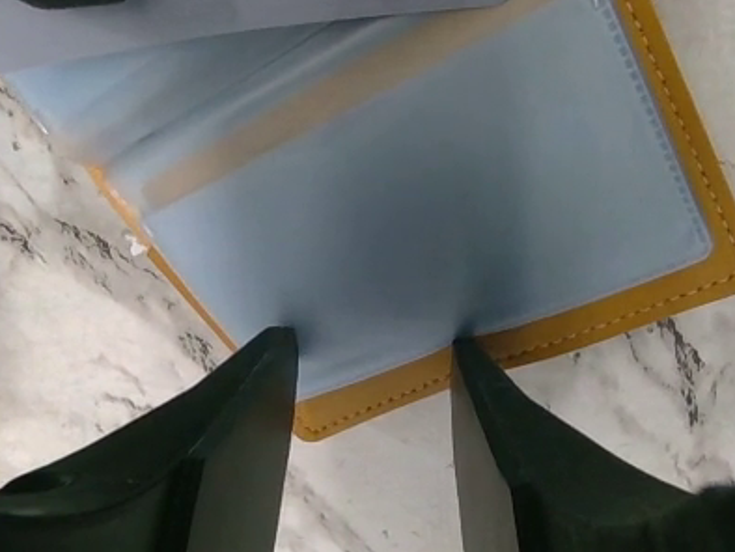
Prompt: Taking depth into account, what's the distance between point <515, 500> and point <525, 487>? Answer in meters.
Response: I'd say 0.005 m.

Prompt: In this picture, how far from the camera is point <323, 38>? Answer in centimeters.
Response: Around 12.0 cm.

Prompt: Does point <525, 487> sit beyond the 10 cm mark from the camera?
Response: no

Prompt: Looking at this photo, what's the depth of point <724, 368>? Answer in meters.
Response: 0.146 m.

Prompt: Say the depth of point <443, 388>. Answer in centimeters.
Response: That's 15.6 cm.

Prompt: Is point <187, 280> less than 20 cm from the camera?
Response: yes

